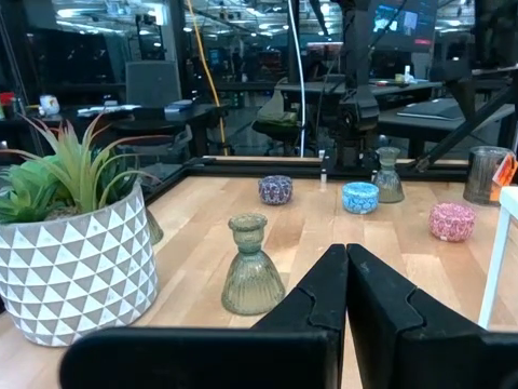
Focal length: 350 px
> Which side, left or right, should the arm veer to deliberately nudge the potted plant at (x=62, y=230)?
left
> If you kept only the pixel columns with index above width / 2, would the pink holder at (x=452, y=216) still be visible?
yes
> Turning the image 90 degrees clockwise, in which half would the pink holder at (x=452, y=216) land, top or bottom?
bottom
